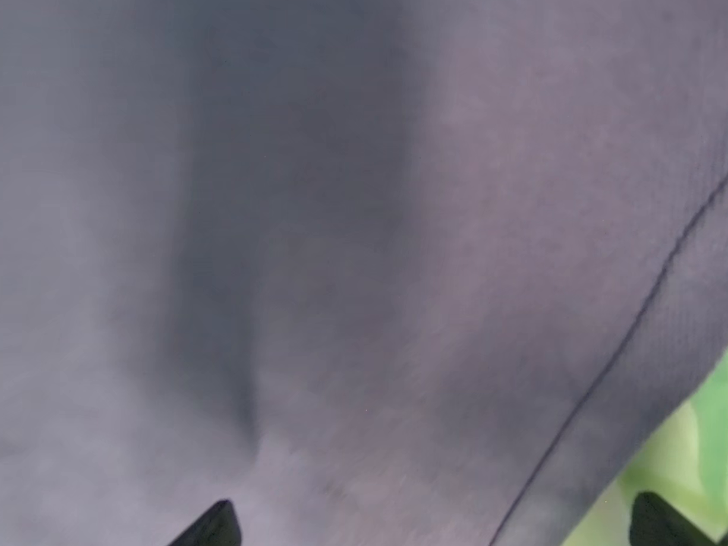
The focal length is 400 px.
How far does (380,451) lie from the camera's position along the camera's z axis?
0.11 metres

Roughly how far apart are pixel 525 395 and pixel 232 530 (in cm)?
7.5

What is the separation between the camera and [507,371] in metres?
0.09

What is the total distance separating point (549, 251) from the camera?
0.08m

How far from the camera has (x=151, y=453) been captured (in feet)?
0.42

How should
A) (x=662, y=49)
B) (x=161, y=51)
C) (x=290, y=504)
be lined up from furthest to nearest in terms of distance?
(x=290, y=504) → (x=161, y=51) → (x=662, y=49)

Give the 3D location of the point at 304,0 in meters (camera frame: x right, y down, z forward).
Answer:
(-0.011, -0.051, 0.085)

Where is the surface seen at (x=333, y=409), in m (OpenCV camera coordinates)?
(-0.007, 0.034, 0.109)

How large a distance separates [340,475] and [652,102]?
11.3 centimetres

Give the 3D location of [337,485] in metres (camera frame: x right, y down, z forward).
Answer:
(-0.007, 0.057, 0.116)

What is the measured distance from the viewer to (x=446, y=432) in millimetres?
102

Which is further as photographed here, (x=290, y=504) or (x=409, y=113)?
(x=290, y=504)

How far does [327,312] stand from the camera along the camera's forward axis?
0.10 meters

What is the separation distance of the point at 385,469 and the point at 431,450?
15 millimetres

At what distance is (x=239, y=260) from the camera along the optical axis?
10.4cm

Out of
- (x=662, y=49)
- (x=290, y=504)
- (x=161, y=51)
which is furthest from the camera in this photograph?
(x=290, y=504)

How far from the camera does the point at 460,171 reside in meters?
0.08

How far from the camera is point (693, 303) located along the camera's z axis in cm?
7.7

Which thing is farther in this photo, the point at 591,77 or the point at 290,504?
the point at 290,504

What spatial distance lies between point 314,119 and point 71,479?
132mm

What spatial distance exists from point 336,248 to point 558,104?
5.6 centimetres

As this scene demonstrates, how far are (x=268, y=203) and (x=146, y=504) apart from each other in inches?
4.00
